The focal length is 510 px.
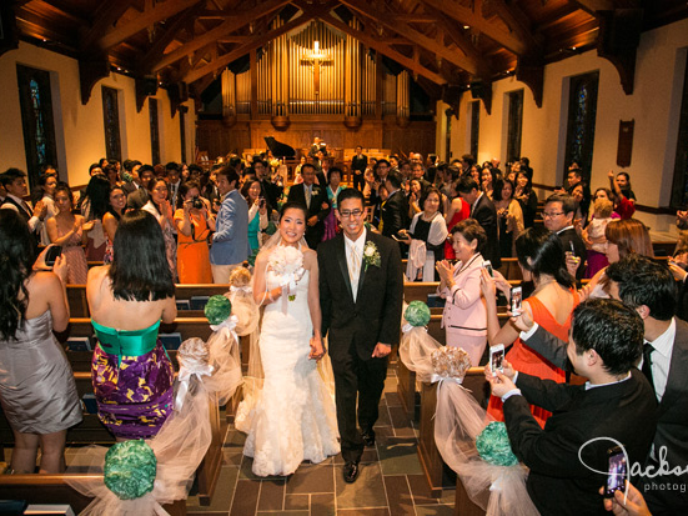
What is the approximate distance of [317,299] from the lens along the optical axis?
3109 mm

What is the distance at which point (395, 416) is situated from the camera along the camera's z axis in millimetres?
3919

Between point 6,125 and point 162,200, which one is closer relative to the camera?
point 162,200

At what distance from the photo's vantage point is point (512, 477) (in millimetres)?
2021

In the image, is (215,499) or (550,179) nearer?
(215,499)

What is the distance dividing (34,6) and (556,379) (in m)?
9.65

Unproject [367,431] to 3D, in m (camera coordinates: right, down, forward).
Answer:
(0.16, 1.16, 3.39)

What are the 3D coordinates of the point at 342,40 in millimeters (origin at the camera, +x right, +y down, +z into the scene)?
(-46, -8437, 19801)

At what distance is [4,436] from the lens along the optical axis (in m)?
3.39

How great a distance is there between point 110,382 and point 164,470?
0.62 m

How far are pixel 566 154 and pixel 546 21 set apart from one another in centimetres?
278

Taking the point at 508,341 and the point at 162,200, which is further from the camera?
the point at 162,200

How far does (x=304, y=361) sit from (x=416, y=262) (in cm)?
248

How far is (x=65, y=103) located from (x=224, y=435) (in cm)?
858

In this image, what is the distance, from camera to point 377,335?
306 centimetres

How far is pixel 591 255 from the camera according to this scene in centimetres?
480

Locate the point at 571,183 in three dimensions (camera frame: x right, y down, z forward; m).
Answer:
(3.14, -1.03, 6.98)

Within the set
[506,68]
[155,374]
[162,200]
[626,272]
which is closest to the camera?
[626,272]

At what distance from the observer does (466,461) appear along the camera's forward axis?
7.50ft

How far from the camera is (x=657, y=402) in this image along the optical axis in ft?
5.63

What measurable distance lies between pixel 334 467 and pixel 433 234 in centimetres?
273

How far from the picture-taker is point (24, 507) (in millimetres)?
1886

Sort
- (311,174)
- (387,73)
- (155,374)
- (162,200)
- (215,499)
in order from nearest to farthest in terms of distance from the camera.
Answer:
1. (155,374)
2. (215,499)
3. (162,200)
4. (311,174)
5. (387,73)
